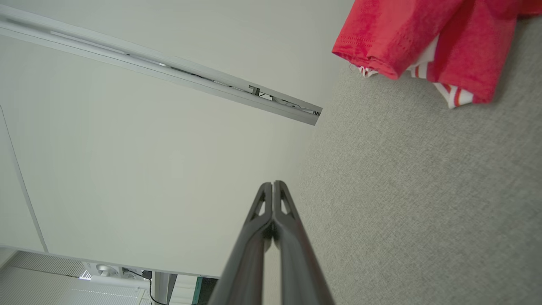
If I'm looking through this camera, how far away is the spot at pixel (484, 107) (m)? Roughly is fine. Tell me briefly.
The range from the camera to the spot at pixel (484, 107) is 0.13 m.
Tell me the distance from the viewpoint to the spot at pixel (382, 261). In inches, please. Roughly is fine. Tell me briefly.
The camera is separated from the spot at pixel (382, 261) by 7 in.
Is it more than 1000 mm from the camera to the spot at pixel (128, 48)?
no
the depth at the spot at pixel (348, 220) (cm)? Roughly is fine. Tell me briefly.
The distance between the lens and the spot at pixel (348, 220) is 23 cm.
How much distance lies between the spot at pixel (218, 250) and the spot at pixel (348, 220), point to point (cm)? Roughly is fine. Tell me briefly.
The spot at pixel (218, 250) and the spot at pixel (348, 220) are 91 cm apart.
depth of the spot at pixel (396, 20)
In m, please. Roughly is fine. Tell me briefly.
In camera coordinates, the spot at pixel (396, 20) has a depth of 0.15 m.
